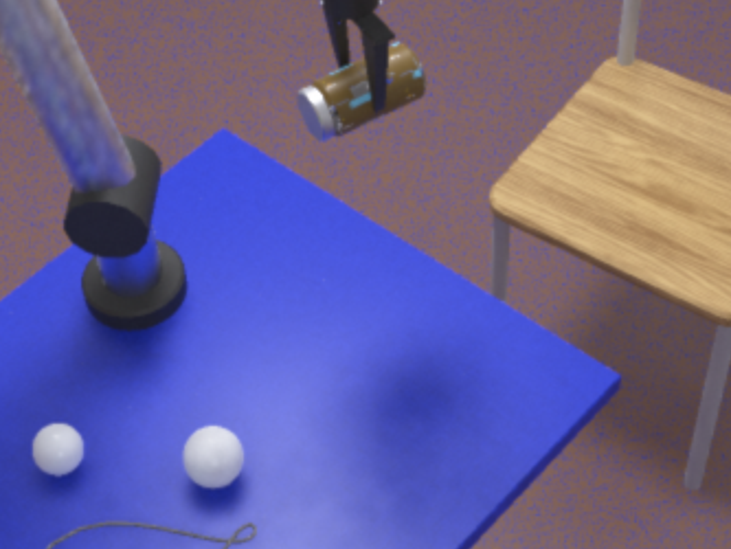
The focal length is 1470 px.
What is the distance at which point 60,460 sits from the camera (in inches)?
63.20

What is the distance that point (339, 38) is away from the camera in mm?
1509

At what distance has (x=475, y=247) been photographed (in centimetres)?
282.9

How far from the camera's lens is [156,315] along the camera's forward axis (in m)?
1.758

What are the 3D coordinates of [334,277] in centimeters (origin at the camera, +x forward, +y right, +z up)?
(181.4, -3.8, -0.4)

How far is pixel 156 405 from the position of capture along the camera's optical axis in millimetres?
1700

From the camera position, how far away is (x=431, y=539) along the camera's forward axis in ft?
5.174

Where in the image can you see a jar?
(352, 95)

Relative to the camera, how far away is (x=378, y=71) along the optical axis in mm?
1449

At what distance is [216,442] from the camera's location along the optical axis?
1.585 m

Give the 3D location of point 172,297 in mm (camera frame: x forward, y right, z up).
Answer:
(1762, -233, -28)
